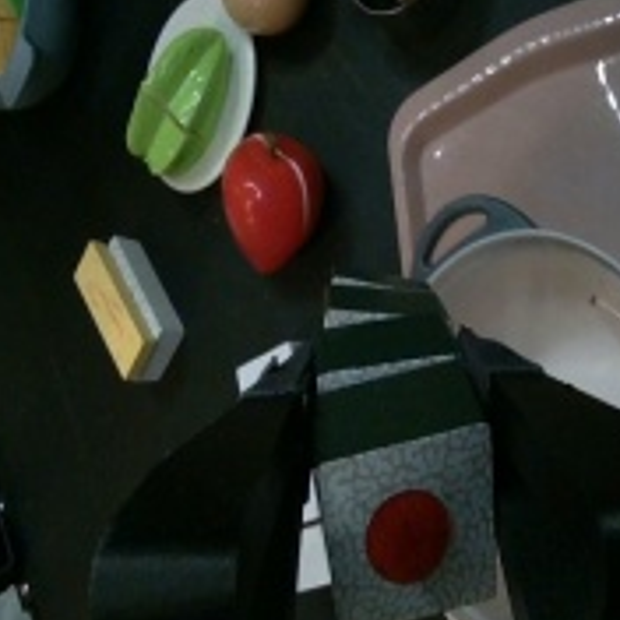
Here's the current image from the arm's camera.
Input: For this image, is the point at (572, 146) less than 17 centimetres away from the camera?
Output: no
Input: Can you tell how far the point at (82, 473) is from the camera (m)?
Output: 0.440 metres.
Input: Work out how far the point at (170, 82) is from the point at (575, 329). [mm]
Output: Roughly 261 millimetres.
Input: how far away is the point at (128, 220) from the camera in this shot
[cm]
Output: I'd say 42.5 centimetres.
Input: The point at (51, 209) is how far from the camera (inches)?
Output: Somewhere near 19.1 inches.
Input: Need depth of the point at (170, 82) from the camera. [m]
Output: Close to 0.351 metres.
